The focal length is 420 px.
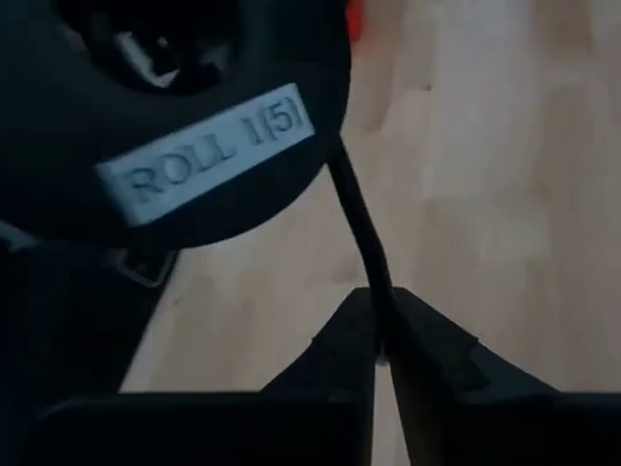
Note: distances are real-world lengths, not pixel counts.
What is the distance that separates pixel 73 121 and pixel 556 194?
0.27 meters

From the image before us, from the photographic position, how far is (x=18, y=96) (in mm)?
65

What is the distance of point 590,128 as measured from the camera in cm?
26.7

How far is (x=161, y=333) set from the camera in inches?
14.46

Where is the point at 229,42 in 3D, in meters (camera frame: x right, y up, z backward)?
(-0.015, 0.036, -0.080)

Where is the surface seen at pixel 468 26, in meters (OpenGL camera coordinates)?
(0.152, 0.197, -0.391)

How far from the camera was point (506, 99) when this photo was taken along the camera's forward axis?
0.32m

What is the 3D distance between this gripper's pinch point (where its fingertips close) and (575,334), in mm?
157

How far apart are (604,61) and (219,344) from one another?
1.165 ft

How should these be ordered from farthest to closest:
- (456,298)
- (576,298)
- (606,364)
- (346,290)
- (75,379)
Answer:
(75,379)
(346,290)
(456,298)
(576,298)
(606,364)

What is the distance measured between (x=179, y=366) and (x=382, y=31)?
396 mm

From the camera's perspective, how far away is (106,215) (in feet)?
0.23

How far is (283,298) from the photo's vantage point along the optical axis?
1.047ft

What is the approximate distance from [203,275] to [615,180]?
0.32 metres

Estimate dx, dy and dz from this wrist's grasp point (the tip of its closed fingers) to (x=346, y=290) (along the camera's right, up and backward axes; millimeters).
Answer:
(7, -21, -187)

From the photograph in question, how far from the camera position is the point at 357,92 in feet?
1.38

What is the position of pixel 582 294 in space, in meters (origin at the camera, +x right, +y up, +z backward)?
(0.147, -0.033, -0.215)

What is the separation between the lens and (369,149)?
0.36m

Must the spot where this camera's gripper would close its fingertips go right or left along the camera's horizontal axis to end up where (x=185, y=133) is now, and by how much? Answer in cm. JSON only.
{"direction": "left", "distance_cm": 4.0}

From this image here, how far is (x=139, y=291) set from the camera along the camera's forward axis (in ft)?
1.30

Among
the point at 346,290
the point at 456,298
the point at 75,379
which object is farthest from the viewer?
the point at 75,379

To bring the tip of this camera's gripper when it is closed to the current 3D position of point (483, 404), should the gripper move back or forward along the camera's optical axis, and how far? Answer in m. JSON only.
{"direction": "back", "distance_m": 0.055}

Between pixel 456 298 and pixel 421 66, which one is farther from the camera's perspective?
pixel 421 66

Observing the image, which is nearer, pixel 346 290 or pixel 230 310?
pixel 346 290

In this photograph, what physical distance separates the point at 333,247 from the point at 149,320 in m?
0.18

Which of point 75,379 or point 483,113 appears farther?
point 75,379

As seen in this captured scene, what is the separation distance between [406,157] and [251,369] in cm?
20.0
